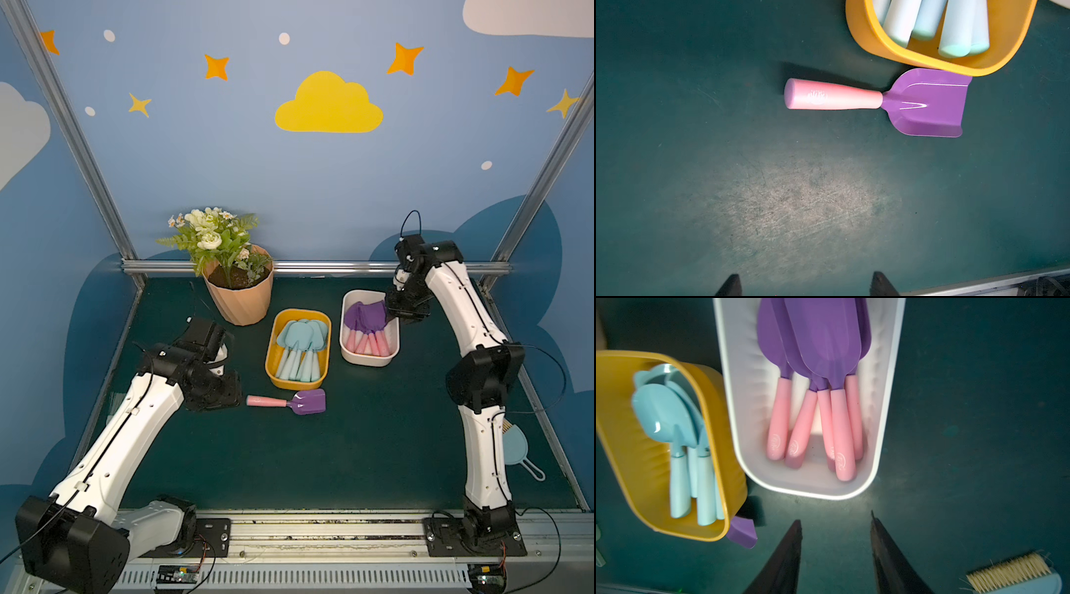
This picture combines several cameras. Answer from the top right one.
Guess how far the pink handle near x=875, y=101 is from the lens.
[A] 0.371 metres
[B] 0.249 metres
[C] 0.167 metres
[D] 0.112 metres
[B] 0.249 metres

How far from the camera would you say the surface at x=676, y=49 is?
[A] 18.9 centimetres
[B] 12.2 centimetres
[A] 18.9 centimetres

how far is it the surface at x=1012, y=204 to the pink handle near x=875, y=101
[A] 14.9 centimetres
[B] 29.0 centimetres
[B] 29.0 centimetres

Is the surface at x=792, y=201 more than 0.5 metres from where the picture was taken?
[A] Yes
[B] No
[B] No

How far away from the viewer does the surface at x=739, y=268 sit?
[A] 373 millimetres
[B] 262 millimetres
[B] 262 millimetres

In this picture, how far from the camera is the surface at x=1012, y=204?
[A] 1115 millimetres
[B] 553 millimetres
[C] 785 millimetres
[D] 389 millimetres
[D] 389 millimetres

